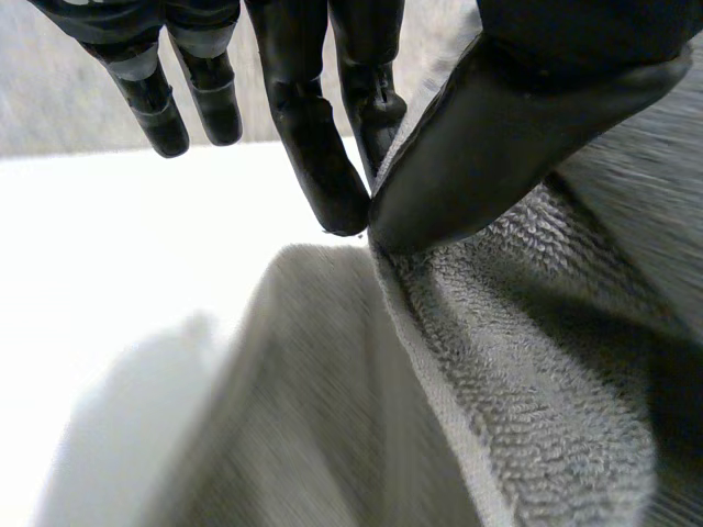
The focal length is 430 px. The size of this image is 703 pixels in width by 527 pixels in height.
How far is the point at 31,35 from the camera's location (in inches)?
19.75

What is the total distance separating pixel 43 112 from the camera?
1.759ft

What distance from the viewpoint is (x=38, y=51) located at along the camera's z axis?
51.1 centimetres

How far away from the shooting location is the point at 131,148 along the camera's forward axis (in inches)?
23.43

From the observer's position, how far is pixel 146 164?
1.705 ft

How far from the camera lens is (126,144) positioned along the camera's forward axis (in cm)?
59.0

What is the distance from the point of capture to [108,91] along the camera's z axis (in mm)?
556

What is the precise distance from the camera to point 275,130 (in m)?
0.666

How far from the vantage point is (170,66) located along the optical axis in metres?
0.573
